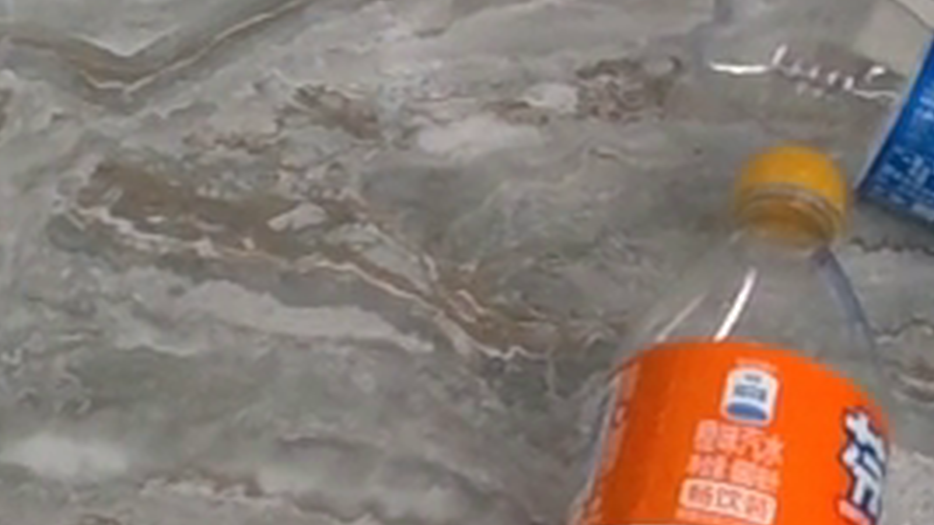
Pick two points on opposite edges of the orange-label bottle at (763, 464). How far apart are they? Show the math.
Physical span ≈ 6.4 cm
Edge pixels: (599, 432), (884, 489)
Apparent span = √((884 - 599)² + (489 - 432)²) = 291 px
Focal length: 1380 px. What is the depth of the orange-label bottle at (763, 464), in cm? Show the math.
Depth = focal length × physical span / apparent span = 1380 × 6.4 / 291 = 30.4 cm
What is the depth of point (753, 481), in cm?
29.0
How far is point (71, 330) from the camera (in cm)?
37.8
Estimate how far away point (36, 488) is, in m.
0.351
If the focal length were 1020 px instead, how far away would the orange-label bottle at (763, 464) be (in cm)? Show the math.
Depth = focal length × physical span / apparent span = 1020 × 6.4 / 291 = 22.4 cm
